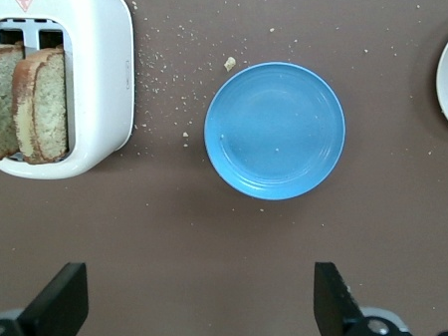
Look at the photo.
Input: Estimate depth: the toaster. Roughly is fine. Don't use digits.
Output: Three hundred eighty-two millimetres
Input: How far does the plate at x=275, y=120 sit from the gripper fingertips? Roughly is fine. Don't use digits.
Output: Four hundred seven millimetres
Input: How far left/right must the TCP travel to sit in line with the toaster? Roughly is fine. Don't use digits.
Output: Left by one hundred seventy-eight millimetres
